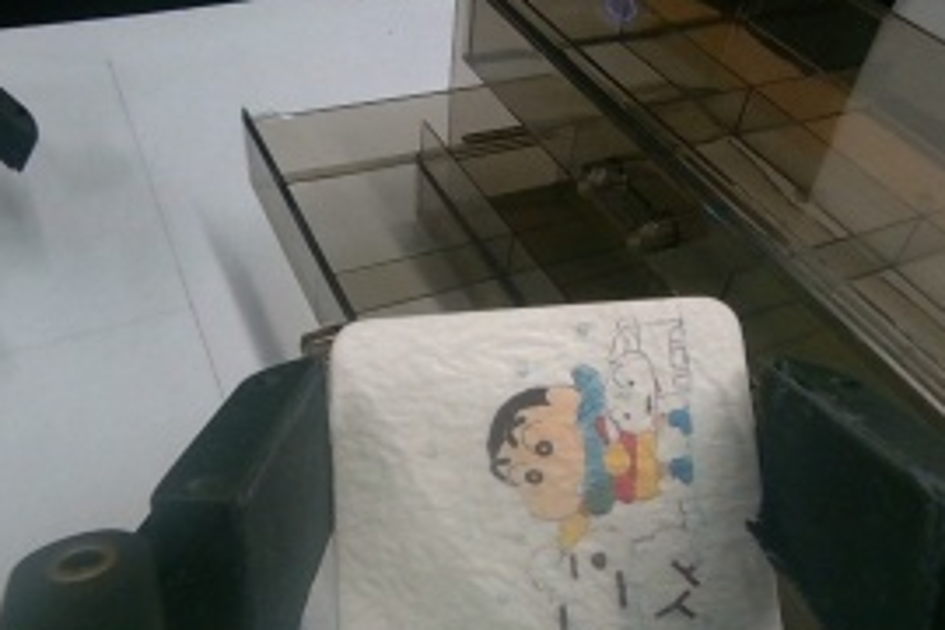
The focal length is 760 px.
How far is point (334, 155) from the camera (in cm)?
27.3
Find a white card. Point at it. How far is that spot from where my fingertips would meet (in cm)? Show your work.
Where the fingertips would meet: pixel (538, 414), depth ~ 11.2 cm
White card: pixel (558, 596), depth ~ 8.0 cm
Forward = object depth - fingertip depth = 8.0 - 11.2 = -3.2 cm
Right of the fingertips ~ 0.0 cm
Down from the fingertips ~ 1.7 cm
Straight-line distance = sqrt(forward**2 + right**2 + down**2) = sqrt((-3.2)**2 + 0.0**2 + 1.7**2) = 3.6 cm
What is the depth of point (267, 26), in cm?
42.6
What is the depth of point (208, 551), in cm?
6.3
